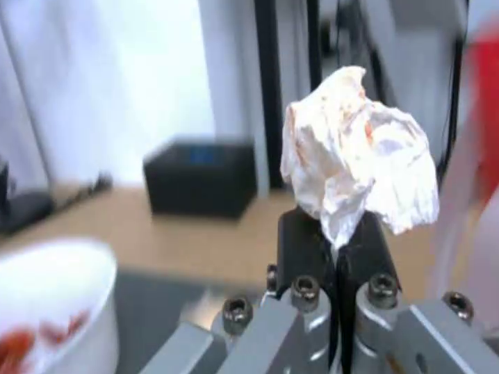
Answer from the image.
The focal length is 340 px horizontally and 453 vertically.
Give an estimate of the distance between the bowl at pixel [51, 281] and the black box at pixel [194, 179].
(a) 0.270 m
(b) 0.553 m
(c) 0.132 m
(a)
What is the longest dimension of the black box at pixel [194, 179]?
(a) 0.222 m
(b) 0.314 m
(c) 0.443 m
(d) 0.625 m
(a)
